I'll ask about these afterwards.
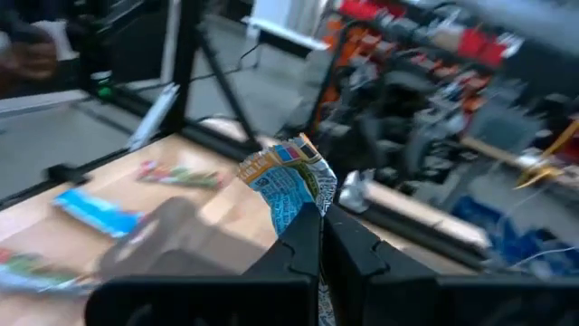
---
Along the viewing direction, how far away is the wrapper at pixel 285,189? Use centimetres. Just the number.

11.2

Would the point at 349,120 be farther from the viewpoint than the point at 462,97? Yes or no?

No

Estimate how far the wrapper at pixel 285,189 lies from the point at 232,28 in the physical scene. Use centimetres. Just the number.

553.6

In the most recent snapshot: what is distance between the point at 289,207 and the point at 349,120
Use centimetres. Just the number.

28.9

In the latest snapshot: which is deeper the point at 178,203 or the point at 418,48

point at 418,48

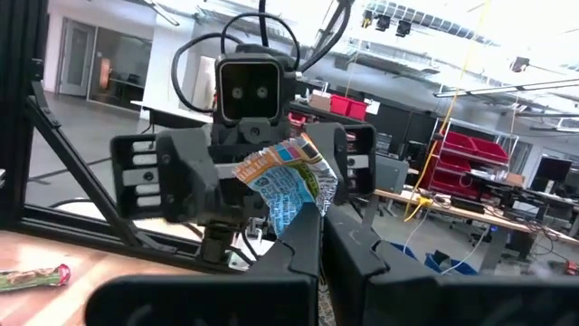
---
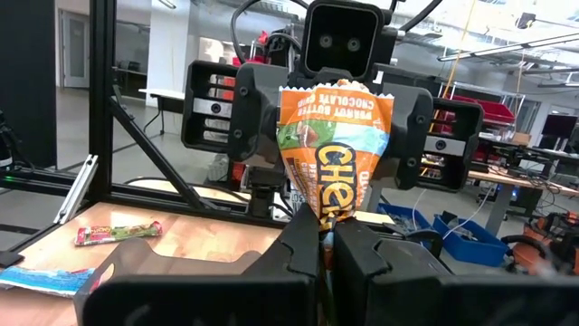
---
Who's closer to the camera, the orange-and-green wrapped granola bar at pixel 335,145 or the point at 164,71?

orange-and-green wrapped granola bar at pixel 335,145

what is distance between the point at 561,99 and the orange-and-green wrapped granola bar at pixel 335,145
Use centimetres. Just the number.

600.9

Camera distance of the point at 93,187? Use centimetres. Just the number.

64.4

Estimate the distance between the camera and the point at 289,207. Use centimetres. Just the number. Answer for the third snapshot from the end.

11.4

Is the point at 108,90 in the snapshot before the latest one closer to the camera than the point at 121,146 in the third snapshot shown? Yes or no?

No

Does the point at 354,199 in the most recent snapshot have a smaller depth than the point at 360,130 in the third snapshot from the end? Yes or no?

Yes

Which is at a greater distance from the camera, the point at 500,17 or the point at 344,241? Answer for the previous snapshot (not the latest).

point at 500,17

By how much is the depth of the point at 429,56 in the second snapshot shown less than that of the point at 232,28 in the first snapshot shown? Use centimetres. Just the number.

65.7

